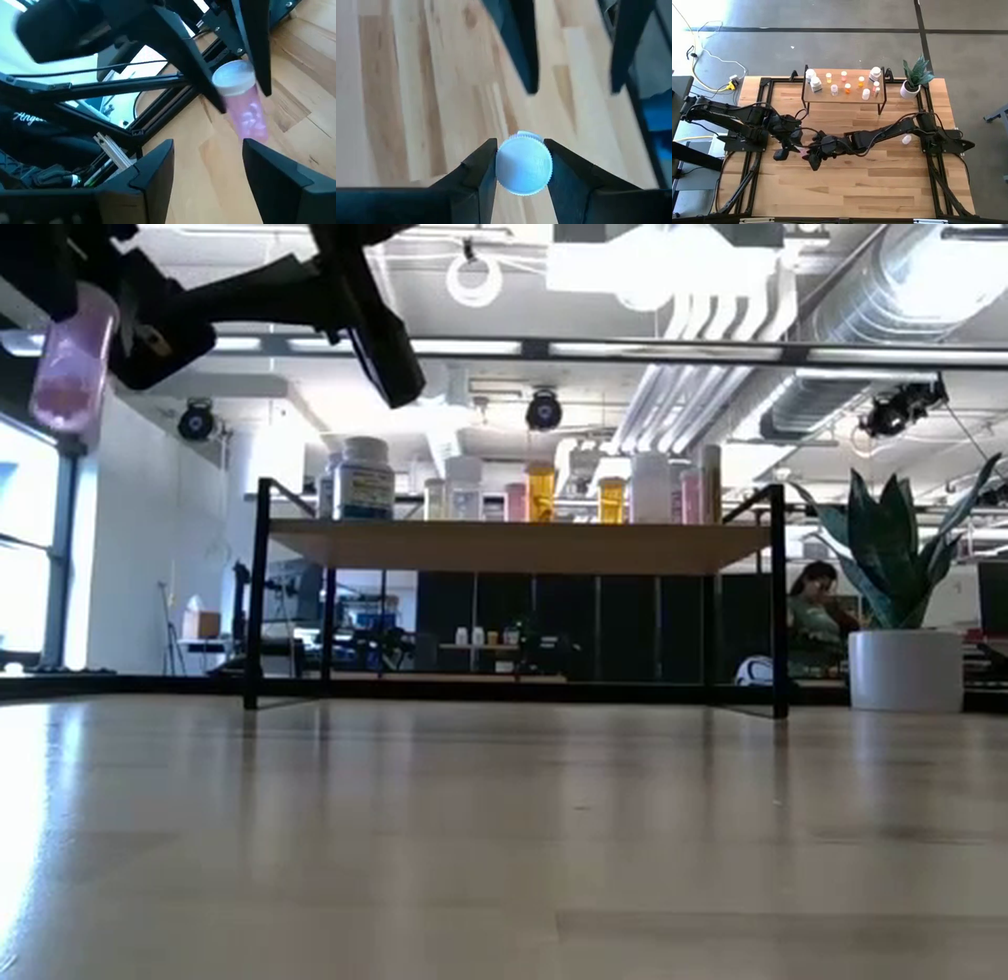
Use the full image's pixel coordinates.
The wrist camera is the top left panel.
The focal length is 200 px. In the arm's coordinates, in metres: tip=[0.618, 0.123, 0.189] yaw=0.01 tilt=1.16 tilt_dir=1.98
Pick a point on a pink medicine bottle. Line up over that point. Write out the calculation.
Pink medicine bottle: pixel (249, 115)
Spot straight below the gripper: (313, 204)
Gap right in the picture ≈ 0.013 m (measured in the arm's xy plane; from this camera angle, the point appears left of the landing spot)
Gap up in the picture ≈ 0.029 m
Picture right, in the arm's axes = (cos(yaw), sin(yaw)) = (cos(0.01), sin(0.01)) = (1.000, 0.010)
Picture up, in the arm's axes = (-sin(yaw), cos(yaw)) = (-0.010, 1.000)
Move = gap right × picture right + gap up × picture up = 0.013 × (1.000, 0.010) + 0.029 × (-0.010, 1.000) = (0.013, 0.029) m
Goal = tip + move = (0.618, 0.123) + (0.013, 0.029) = (0.631, 0.152) m
Distance to move = √(0.013² + 0.029²) = 0.032 m
Lined up already (within 0.02 m)? 0.032 ≥ 0.02, so no
